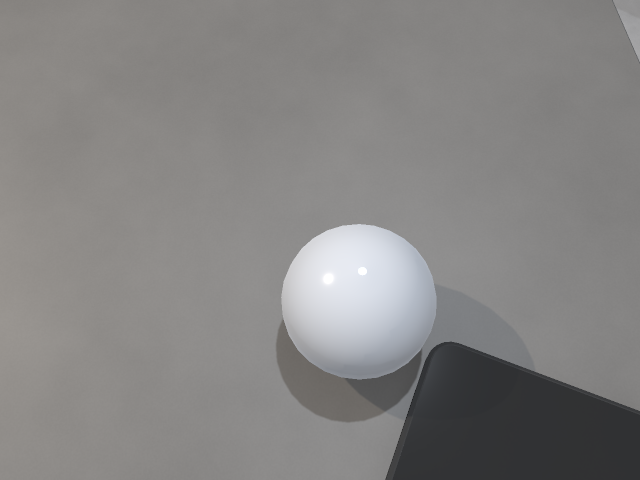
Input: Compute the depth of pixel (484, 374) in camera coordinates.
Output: 23.8 centimeters.
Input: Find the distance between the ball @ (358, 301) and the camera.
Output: 20.2 centimeters.
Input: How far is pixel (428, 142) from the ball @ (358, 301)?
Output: 12.0 centimeters.
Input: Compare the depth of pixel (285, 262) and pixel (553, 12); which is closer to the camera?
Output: Pixel (285, 262).
